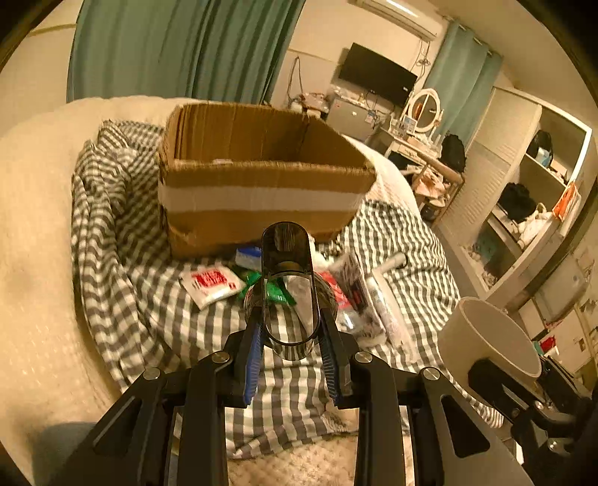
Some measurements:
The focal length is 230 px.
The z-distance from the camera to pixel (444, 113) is 171 centimetres.
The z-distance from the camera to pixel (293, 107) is 162 centimetres.
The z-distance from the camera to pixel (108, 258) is 21 centimetres.
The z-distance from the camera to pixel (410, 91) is 165 centimetres.
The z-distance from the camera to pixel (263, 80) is 179 centimetres.
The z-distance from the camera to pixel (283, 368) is 22 centimetres.
